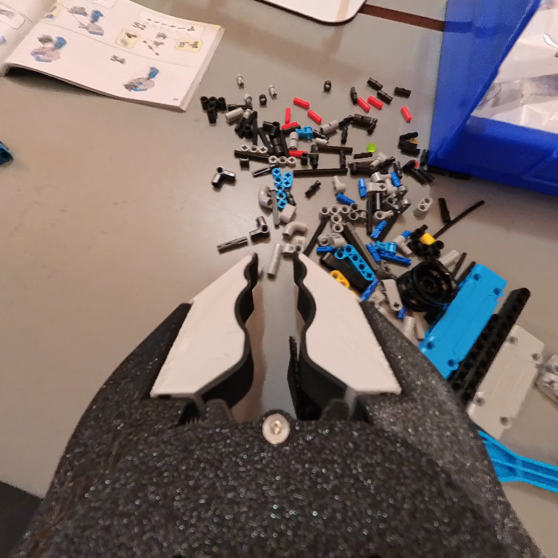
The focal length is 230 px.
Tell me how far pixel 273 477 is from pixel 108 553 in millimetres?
27

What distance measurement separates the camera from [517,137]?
15.1 cm

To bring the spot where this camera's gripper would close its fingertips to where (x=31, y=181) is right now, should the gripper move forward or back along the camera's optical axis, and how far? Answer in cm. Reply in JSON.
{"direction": "forward", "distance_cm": 3.9}

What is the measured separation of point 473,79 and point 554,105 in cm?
6.6

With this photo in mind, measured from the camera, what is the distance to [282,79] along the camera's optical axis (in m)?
0.236

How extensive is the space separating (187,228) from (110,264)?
6.1 cm

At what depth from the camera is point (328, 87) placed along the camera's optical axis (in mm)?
228

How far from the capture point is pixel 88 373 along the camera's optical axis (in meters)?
0.149

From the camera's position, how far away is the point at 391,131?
0.219 meters

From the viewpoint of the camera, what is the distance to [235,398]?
74mm

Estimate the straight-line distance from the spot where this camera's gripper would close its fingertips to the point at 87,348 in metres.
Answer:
0.139

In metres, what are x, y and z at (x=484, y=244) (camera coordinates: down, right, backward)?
(-0.027, 0.162, -0.185)

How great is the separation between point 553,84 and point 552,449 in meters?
0.270

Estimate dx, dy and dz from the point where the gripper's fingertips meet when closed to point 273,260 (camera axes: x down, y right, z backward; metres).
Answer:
(0.002, -0.003, -0.017)

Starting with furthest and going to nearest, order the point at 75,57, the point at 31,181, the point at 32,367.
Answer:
1. the point at 75,57
2. the point at 31,181
3. the point at 32,367

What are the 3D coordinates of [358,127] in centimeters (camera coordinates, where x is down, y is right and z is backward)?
(-14.2, 7.5, -21.9)

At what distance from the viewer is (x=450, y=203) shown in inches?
7.70

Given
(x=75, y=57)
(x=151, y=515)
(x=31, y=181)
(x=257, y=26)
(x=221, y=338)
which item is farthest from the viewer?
(x=257, y=26)

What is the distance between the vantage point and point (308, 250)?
17.5cm

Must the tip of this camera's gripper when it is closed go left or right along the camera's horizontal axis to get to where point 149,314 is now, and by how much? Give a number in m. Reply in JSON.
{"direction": "left", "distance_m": 0.089}

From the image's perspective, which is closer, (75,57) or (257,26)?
(75,57)

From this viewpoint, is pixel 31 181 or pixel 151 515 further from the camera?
pixel 31 181

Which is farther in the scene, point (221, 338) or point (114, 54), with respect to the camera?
point (114, 54)

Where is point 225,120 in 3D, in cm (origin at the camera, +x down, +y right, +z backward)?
(-14.7, -5.0, -21.7)

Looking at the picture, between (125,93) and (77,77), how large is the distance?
0.148 feet

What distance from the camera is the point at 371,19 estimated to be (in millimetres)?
269

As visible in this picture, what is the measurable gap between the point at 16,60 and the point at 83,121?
0.083m
